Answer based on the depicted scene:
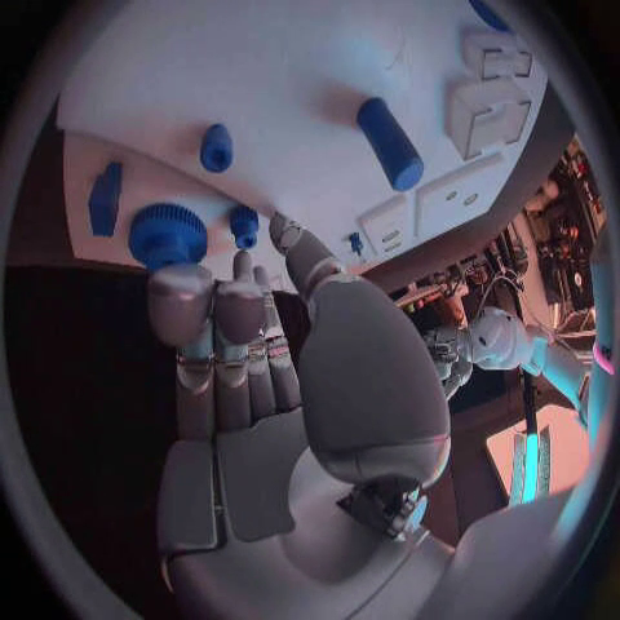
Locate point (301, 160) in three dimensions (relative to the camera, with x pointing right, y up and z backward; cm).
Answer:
(-0.2, 6.5, -8.2)

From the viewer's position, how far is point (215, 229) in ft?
0.38

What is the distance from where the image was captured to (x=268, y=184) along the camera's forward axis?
92 mm

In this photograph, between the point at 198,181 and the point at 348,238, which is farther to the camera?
the point at 348,238

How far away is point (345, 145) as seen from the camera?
7.7 centimetres

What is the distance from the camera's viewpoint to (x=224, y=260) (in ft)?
0.52

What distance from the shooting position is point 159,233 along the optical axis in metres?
0.08

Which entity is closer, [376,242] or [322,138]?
[322,138]

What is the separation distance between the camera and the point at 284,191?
0.333 feet

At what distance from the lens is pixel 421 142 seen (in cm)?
8.7

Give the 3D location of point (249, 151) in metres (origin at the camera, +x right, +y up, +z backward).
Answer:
(-0.027, 0.061, -0.068)

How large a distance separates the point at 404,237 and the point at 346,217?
111 millimetres

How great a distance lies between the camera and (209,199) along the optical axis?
0.09 m

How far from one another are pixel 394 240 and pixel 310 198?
148 mm

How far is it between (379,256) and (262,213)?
20.2 centimetres

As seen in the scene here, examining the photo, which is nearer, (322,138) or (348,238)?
(322,138)
